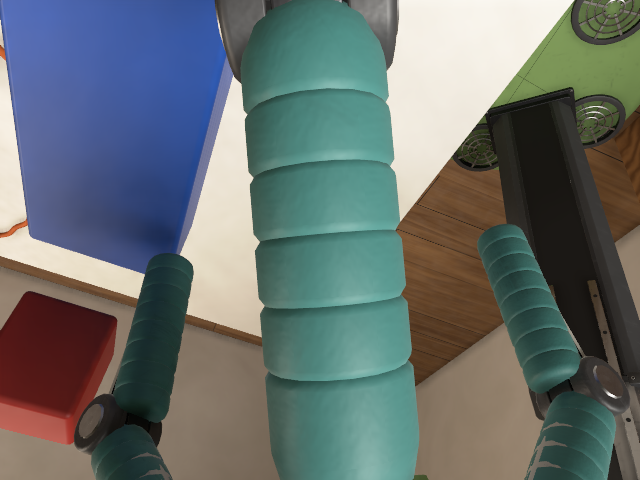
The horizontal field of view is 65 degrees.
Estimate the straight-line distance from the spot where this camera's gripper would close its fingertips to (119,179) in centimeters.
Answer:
6.1

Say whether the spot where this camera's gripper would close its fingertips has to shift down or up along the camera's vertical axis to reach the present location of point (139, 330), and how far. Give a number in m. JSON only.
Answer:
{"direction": "down", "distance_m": 0.040}

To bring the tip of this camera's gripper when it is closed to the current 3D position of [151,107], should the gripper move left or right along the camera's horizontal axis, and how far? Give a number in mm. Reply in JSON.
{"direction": "left", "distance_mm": 44}

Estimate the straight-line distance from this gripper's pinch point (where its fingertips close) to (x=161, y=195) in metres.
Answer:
0.051

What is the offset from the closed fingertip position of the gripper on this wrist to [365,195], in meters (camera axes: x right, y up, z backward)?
(0.002, -0.013, 0.090)

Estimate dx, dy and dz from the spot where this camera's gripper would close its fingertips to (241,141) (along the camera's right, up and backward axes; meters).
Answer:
(-0.095, 0.100, -0.461)

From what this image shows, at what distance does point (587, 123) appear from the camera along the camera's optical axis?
1071 mm

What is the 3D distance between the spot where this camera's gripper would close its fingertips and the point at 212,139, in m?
0.043

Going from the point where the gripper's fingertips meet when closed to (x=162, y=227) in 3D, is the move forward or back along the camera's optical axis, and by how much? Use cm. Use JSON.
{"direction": "forward", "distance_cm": 2.7}

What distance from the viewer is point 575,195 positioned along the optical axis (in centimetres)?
84.3

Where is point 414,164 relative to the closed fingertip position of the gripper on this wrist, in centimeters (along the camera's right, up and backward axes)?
(10.9, 7.2, -45.1)

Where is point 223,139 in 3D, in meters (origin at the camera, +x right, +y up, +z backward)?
(-0.115, 0.120, -0.594)

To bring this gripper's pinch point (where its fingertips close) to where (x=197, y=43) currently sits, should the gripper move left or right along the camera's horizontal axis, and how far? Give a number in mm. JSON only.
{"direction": "left", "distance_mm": 29}

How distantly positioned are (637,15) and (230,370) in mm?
2090

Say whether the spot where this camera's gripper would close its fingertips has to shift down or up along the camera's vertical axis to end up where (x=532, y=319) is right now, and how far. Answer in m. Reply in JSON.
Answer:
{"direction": "down", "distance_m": 0.036}

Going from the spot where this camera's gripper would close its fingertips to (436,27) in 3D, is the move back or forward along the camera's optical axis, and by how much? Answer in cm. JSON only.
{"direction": "forward", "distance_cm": 32.8}

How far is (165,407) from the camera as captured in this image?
0.402 feet

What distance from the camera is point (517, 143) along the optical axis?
0.984m

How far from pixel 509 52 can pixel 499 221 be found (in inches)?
49.67

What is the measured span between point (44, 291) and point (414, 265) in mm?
1693
